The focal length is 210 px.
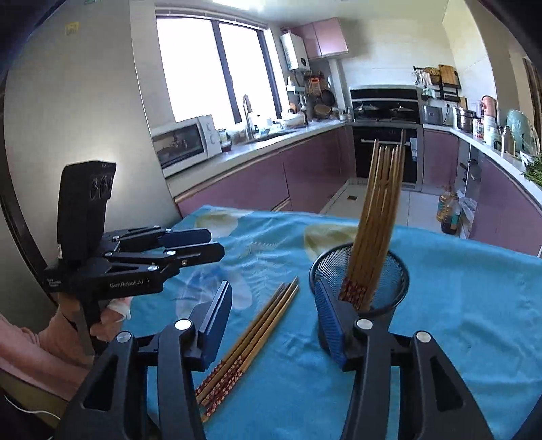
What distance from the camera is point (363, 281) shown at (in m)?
0.182

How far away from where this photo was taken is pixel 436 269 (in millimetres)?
239

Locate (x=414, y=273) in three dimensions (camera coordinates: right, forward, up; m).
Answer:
(0.209, 0.251, -0.058)

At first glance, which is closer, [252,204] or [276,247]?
[276,247]

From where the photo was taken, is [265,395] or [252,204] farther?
[252,204]

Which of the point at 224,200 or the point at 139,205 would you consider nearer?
the point at 139,205

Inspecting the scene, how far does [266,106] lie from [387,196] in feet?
7.640

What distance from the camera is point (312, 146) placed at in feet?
4.987

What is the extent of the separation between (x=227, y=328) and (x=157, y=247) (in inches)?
5.48

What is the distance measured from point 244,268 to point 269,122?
1852 mm

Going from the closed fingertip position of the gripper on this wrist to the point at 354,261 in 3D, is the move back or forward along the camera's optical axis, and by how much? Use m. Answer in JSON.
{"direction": "forward", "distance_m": 0.060}

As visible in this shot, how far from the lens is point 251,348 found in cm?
21.9

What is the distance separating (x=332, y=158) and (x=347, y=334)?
2.103 meters

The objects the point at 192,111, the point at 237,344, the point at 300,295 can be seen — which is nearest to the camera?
the point at 237,344

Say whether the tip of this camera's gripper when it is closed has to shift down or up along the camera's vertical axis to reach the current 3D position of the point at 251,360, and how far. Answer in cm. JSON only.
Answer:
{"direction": "down", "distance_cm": 10.7}

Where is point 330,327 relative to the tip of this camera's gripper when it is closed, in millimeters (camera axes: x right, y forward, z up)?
(25, -44, -6)

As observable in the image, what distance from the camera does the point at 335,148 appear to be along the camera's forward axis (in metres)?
1.975

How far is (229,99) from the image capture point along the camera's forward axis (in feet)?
5.144

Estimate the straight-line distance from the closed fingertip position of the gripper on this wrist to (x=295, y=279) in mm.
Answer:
182

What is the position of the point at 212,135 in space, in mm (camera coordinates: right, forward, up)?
(-321, 988, 530)

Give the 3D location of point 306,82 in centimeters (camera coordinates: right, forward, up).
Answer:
(45.0, 217.4, 199.2)

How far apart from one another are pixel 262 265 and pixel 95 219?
268 millimetres

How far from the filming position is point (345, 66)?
1.967 m

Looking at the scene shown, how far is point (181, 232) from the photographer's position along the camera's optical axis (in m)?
0.212

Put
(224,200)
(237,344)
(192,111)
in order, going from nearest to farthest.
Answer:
(237,344) < (224,200) < (192,111)

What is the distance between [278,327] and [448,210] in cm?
176.9

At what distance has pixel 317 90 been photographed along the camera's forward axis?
7.356 ft
